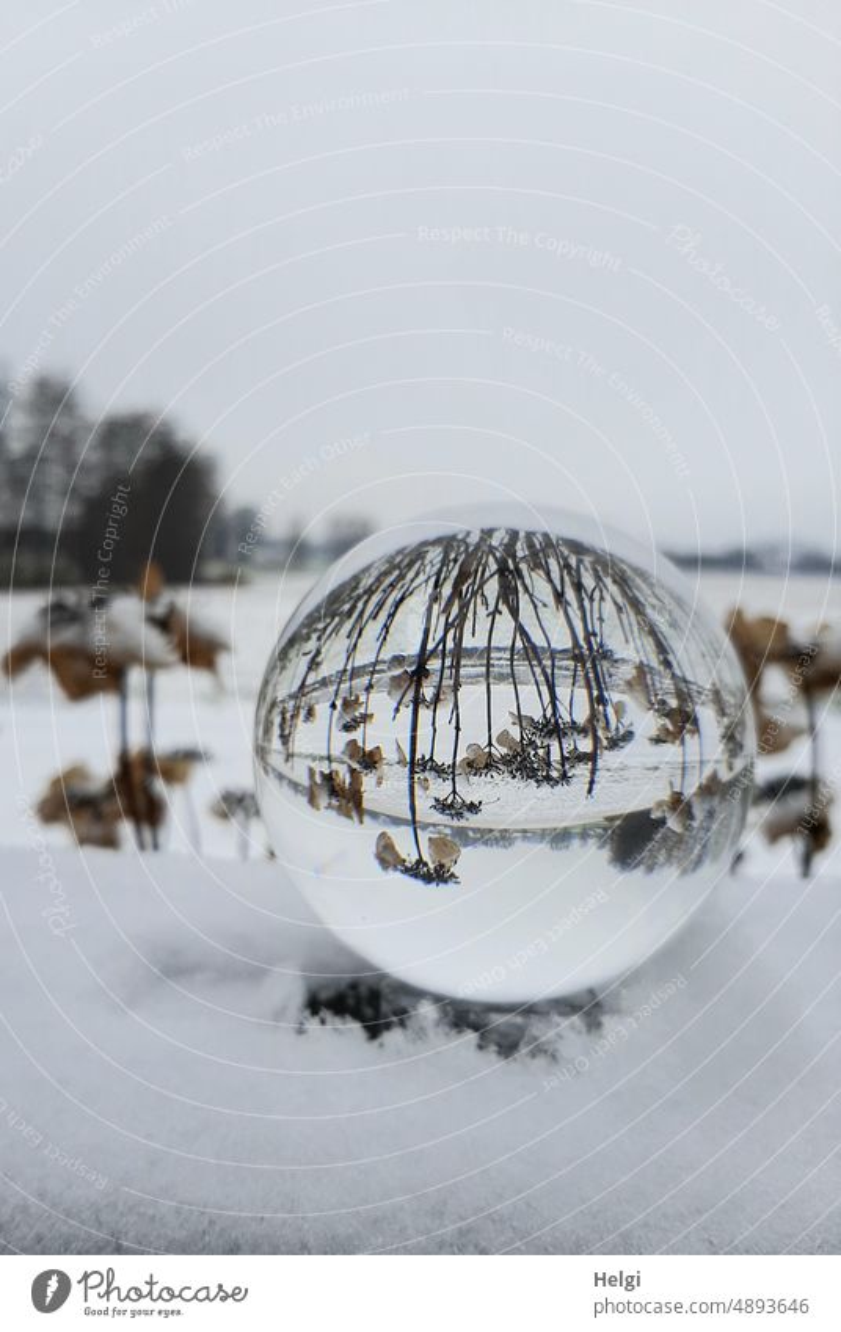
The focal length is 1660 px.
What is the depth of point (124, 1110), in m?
0.267
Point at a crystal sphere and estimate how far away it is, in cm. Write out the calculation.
Pixel: (506, 753)
Endpoints: (275, 650), (727, 857)
Span in the image = √((727 - 275)² + (857 - 650)²) = 497 px
Physical span ≈ 8.0 cm
Depth = focal length × physical span / span in the image = 1660 × 8.0 / 497 = 26.7 cm
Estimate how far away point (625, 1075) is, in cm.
27.2
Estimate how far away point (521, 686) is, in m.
0.261
